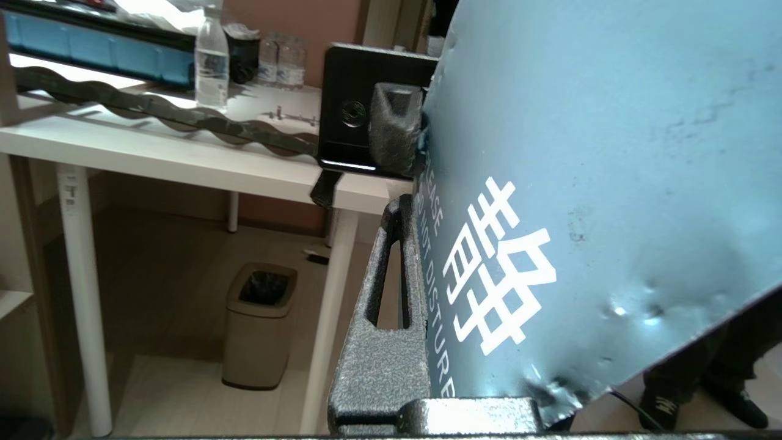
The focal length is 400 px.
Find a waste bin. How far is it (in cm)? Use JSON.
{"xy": [259, 321], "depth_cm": 103.8}
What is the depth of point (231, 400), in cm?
108.5
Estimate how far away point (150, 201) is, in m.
1.853
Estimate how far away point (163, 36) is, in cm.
93.0
